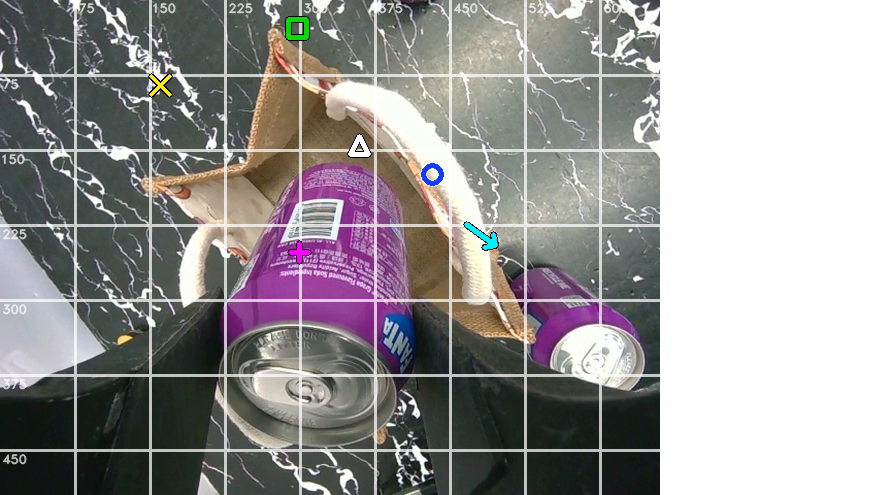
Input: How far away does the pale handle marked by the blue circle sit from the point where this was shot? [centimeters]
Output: 12.0 cm
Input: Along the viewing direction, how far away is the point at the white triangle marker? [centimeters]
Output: 36.0 cm
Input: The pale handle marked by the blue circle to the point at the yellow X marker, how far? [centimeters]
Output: 35.4 cm
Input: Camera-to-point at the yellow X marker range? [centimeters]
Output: 38.7 cm
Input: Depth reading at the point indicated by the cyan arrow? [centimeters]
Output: 35.9 cm
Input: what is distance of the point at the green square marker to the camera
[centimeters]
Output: 35.0 cm
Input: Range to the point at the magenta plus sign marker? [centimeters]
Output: 12.5 cm
